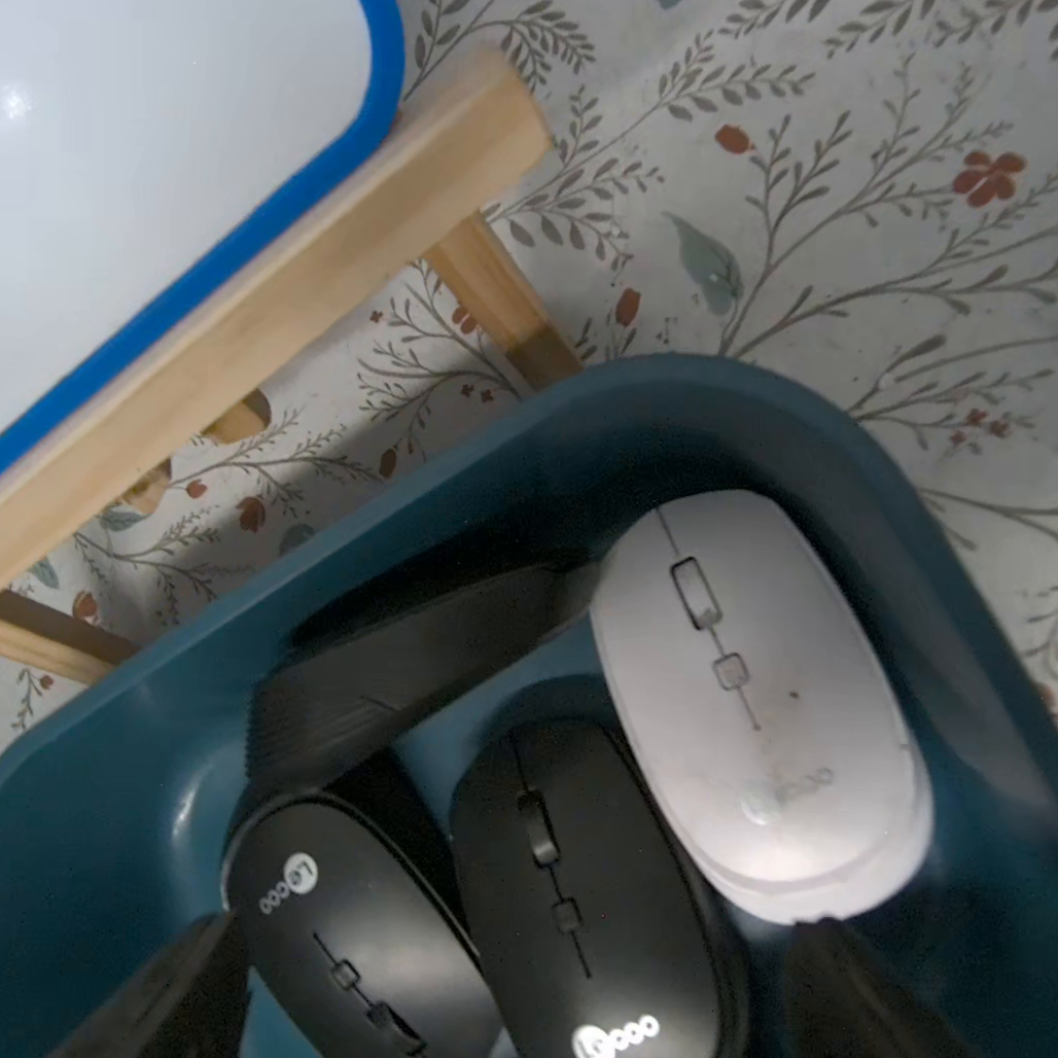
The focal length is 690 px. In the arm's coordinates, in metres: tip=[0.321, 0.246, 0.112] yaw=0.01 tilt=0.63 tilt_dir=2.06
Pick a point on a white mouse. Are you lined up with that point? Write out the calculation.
White mouse: at (748, 684)
Going straight down, the gripper lands at: (630, 811)
Gap right in the image ~ 0.028 m
Gap up in the image ~ 0.030 m
Image right, in the arm's axes = (cos(yaw), sin(yaw)) = (cos(0.01), sin(0.01)) = (1.000, 0.010)
Image up, in the arm's axes = (-sin(yaw), cos(yaw)) = (-0.010, 1.000)
Move = gap right * image right + gap up * image up = 0.028 * (1.000, 0.010) + 0.030 * (-0.010, 1.000) = (0.028, 0.030) m
New position = tip + move = (0.321, 0.246) + (0.028, 0.030) = (0.349, 0.276) m
Distance to move = sqrt(0.028**2 + 0.030**2) = 0.041 m
Lined up (within 0.02 m)? 0.041 >= 0.02, so no
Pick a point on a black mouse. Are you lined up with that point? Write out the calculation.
Black mouse: at (610, 954)
Going straight down, the gripper lands at: (630, 811)
Gap right in the image ~ -0.004 m
Gap up in the image ~ -0.031 m
Image right, in the arm's axes = (cos(yaw), sin(yaw)) = (cos(0.01), sin(0.01)) = (1.000, 0.010)
Image up, in the arm's axes = (-sin(yaw), cos(yaw)) = (-0.010, 1.000)
Move = gap right * image right + gap up * image up = -0.004 * (1.000, 0.010) + (-0.031) * (-0.010, 1.000) = (-0.004, -0.031) m
New position = tip + move = (0.321, 0.246) + (-0.004, -0.031) = (0.317, 0.215) m
Distance to move = sqrt((-0.004)**2 + (-0.031)**2) = 0.031 m
Lined up (within 0.02 m)? 0.031 >= 0.02, so no
